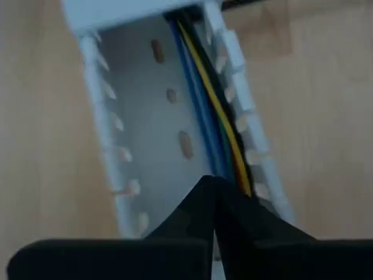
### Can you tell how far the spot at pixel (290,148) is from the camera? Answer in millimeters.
The spot at pixel (290,148) sits about 126 mm away.

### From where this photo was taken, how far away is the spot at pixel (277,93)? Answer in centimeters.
About 12.9 cm.

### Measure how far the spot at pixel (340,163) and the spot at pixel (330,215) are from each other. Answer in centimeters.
Somewhere around 2.7 cm.

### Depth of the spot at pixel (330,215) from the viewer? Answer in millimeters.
About 122 mm from the camera.

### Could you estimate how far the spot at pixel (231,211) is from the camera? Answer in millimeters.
I'd say 74 mm.

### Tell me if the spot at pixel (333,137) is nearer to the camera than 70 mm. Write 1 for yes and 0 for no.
0

